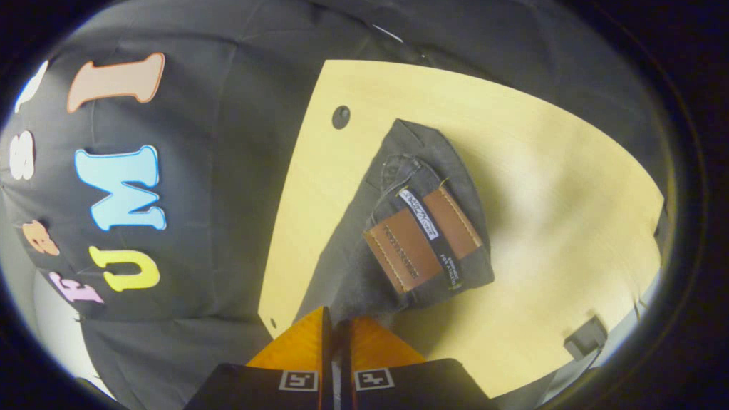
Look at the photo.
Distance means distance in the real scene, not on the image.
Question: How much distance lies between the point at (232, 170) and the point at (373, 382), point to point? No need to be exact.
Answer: About 28 in.

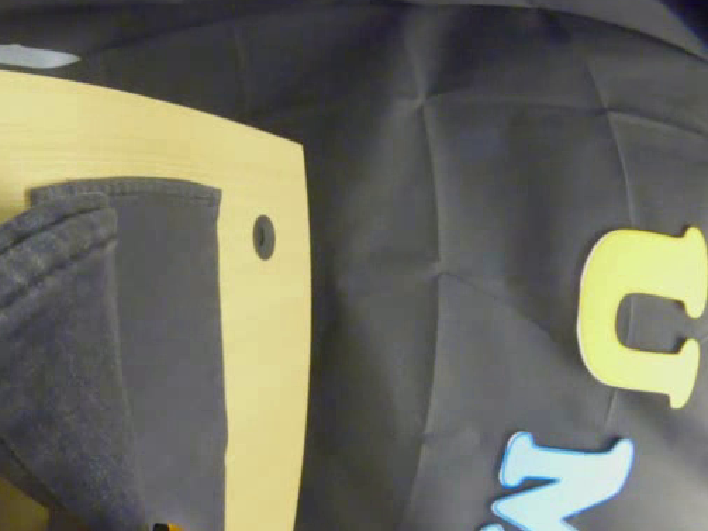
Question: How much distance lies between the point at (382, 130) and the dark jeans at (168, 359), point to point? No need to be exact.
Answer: About 29 in.

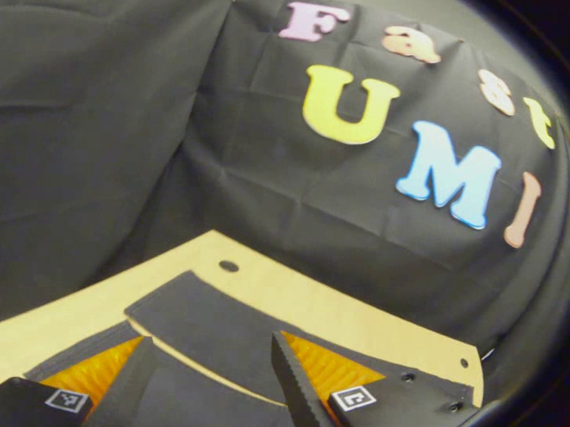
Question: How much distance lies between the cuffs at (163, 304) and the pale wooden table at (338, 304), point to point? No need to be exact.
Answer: About 21 in.

